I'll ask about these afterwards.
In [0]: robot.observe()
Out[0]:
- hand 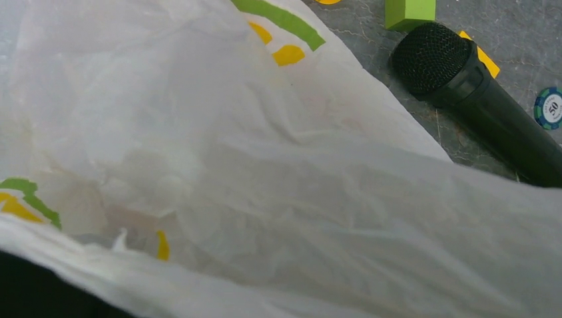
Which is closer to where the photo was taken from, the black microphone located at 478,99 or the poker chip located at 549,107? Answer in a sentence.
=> Of the black microphone located at 478,99 and the poker chip located at 549,107, the lower depth value goes to the black microphone.
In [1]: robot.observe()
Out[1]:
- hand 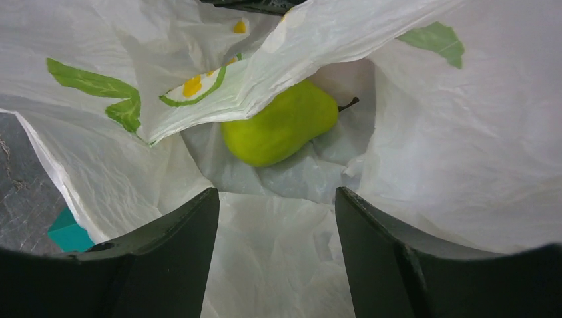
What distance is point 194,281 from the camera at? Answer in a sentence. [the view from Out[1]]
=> Point 194,281 sits 10.6cm from the camera.
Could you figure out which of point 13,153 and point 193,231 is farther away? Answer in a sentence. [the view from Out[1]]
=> When point 13,153 and point 193,231 are compared by camera distance, the farther is point 13,153.
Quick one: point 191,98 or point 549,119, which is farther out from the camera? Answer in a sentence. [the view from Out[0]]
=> Looking at point 549,119 and point 191,98, the one further back is point 549,119.
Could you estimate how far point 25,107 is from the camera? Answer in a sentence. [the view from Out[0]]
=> The distance between the lens and point 25,107 is 15.5cm.
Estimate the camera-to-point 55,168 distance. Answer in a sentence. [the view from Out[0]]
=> The camera sees point 55,168 at a depth of 15.5cm.
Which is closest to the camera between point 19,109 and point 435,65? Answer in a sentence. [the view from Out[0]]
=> Out of point 19,109 and point 435,65, closest to the camera is point 19,109.
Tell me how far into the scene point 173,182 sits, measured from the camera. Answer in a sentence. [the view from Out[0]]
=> The distance from the camera to point 173,182 is 16.7cm.
